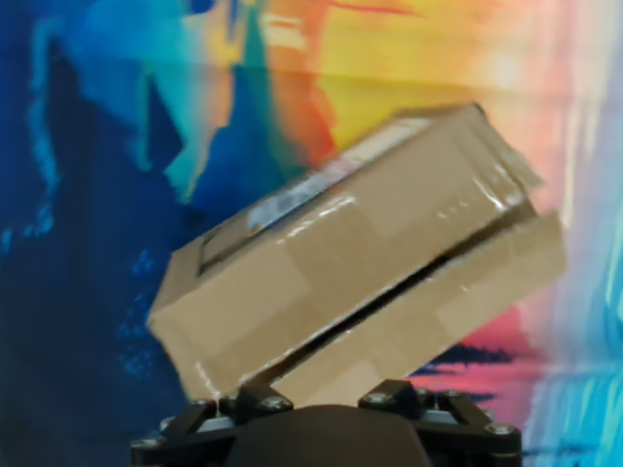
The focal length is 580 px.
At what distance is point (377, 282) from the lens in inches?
11.48

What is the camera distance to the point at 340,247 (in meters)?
0.292

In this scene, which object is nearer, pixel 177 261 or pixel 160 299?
pixel 160 299

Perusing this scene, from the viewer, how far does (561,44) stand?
1.477 feet

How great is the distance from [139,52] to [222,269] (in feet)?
0.643

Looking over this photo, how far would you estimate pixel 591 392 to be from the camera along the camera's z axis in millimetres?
517

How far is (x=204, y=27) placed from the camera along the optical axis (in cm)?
41.4

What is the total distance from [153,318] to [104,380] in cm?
19.2

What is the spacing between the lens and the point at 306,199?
13.23 inches

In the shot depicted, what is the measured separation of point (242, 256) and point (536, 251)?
0.520ft

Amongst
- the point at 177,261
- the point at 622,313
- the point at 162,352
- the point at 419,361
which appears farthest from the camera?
the point at 622,313

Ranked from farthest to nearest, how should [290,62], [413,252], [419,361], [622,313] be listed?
1. [622,313]
2. [290,62]
3. [419,361]
4. [413,252]

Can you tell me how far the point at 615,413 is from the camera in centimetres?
52.5

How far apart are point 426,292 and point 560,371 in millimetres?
268

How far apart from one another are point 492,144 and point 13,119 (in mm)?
318

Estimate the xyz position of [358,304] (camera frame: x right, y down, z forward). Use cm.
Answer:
(2.4, 3.6, 29.3)

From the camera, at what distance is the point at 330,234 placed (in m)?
0.292

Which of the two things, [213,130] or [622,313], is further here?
[622,313]

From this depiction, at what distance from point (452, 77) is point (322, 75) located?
10.0 centimetres

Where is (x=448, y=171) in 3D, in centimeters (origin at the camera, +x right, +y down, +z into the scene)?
(6.9, -3.1, 29.2)

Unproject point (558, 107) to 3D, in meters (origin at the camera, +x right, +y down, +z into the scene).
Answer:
(0.195, -0.100, 0.460)

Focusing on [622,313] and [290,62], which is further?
[622,313]

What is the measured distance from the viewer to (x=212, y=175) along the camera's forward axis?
0.435 metres
